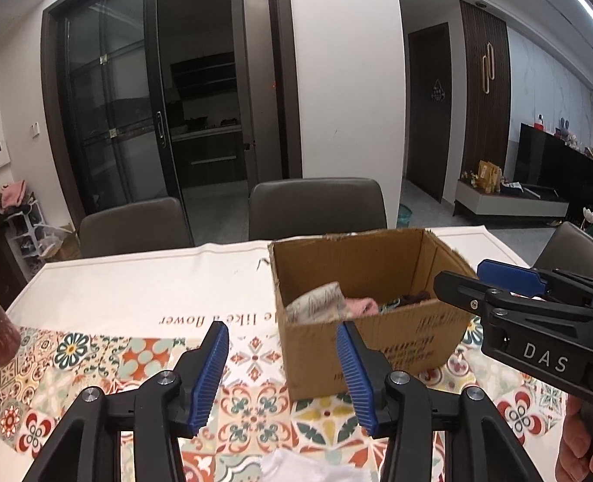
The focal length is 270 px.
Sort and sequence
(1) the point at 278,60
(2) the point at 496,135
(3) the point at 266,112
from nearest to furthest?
(1) the point at 278,60, (3) the point at 266,112, (2) the point at 496,135

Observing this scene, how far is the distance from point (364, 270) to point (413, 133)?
3.436m

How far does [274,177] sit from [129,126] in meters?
0.949

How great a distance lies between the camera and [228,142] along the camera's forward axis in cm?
305.5

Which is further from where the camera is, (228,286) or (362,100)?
(362,100)

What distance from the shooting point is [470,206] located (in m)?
2.119

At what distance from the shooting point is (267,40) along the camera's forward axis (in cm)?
115.9

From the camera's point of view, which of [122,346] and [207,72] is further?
[207,72]

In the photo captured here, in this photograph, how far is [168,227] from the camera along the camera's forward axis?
65.3 centimetres

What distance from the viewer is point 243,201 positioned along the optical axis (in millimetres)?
2842

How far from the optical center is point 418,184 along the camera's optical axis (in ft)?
10.459

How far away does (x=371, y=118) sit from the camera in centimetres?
127.0

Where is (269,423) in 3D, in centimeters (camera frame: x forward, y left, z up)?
(26.4, 3.0, -21.7)

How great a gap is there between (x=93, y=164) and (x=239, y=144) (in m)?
1.993

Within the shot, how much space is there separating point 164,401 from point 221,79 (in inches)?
141.40

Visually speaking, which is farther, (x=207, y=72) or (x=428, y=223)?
(x=207, y=72)

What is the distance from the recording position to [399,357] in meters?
0.267

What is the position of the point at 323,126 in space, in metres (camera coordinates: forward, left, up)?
(1.282, -0.142, 0.590)

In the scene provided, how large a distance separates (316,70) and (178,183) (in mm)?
999

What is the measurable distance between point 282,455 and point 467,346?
12.52 inches

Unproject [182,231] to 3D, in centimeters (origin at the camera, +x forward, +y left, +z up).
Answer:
(65.8, 29.9, 2.7)

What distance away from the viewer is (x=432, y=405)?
0.214ft

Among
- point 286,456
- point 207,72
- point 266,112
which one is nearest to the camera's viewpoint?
point 286,456
